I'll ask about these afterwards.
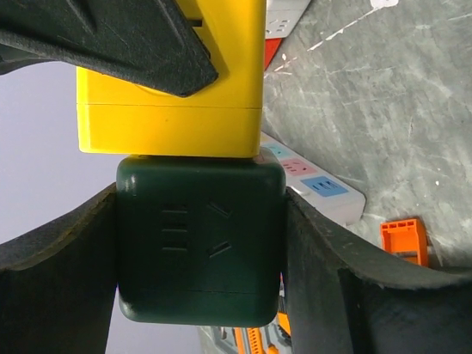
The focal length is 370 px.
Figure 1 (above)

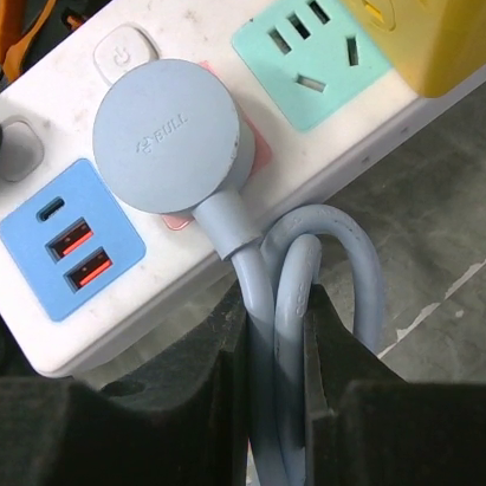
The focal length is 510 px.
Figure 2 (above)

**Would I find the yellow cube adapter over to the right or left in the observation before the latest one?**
Left.

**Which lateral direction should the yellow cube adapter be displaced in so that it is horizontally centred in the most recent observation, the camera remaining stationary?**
Left.

